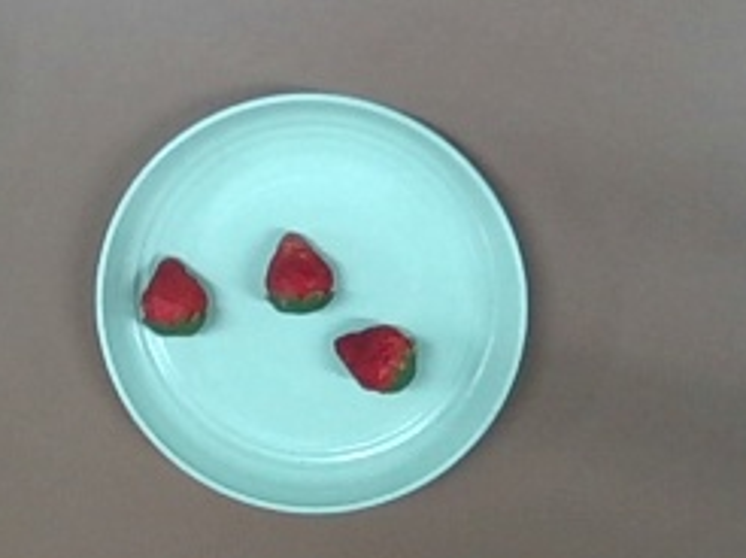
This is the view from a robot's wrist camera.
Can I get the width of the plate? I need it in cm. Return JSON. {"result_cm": 19.9}
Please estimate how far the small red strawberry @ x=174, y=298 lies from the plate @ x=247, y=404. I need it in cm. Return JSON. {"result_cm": 6.7}
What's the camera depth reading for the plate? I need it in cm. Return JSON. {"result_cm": 57.1}
